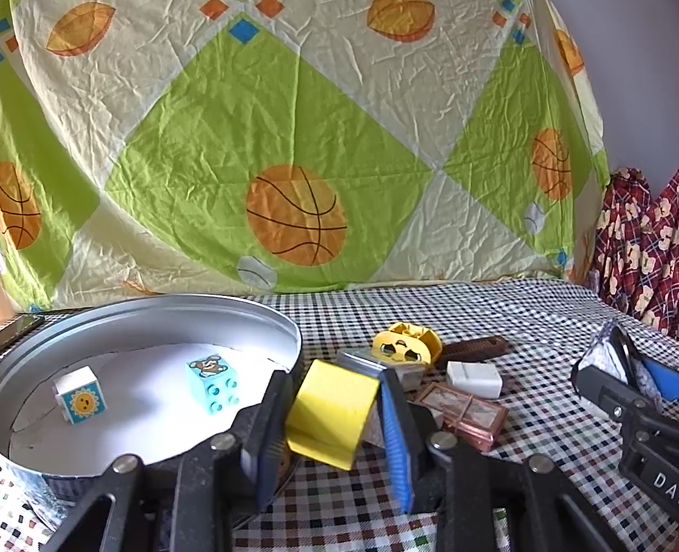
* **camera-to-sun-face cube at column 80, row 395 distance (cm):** 19
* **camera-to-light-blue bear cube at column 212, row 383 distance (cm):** 23
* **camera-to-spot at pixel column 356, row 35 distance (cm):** 44
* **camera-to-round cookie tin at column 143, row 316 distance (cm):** 32
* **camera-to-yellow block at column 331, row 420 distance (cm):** 10
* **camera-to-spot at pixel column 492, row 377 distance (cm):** 26
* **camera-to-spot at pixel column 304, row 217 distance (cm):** 50
